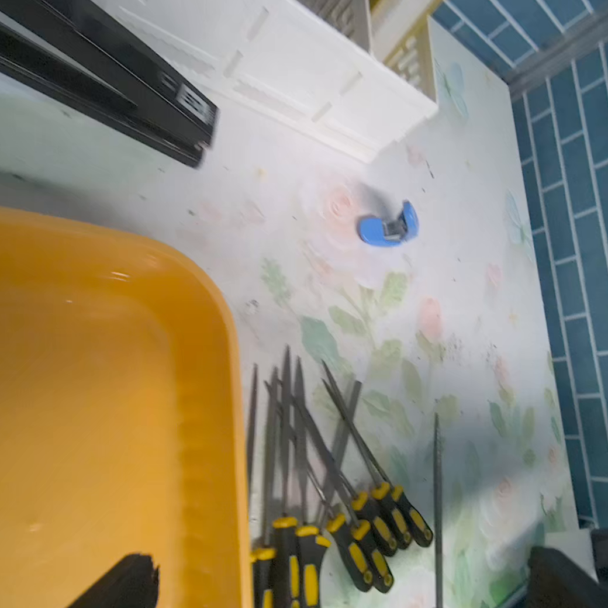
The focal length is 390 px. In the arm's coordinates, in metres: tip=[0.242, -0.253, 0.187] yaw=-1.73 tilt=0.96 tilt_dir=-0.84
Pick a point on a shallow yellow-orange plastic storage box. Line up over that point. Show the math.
Shallow yellow-orange plastic storage box: pixel (19, 442)
Where the gripper would land: (133, 485)
Gap right in the image ≈ -0.053 m
Gap up in the image ≈ 0.024 m
Image right, in the arm's axes = (cos(yaw), sin(yaw)) = (cos(-1.73), sin(-1.73)) = (-0.159, -0.987)
Image up, in the arm's axes = (-sin(yaw), cos(yaw)) = (0.987, -0.159)
Move = gap right × image right + gap up × image up = -0.053 × (-0.159, -0.987) + 0.024 × (0.987, -0.159) = (0.032, 0.048) m
Target = tip + move = (0.242, -0.253) + (0.032, 0.048) = (0.274, -0.205) m
Distance to move = √(0.032² + 0.048²) = 0.058 m
Lined up before moving (within 0.02 m)? 0.058 ≥ 0.02, so no
